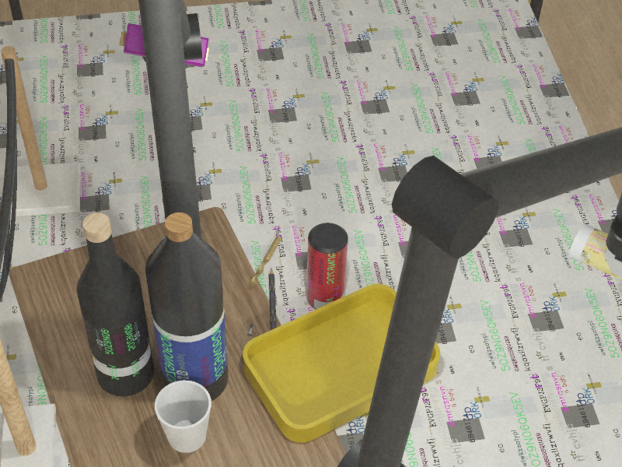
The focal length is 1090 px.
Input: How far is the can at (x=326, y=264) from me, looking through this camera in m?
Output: about 1.45 m
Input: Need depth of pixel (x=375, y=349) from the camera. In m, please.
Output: about 1.48 m
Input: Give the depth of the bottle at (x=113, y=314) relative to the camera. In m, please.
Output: about 1.30 m
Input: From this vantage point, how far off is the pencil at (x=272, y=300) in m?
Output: about 1.53 m
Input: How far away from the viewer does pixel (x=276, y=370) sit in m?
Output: about 1.46 m
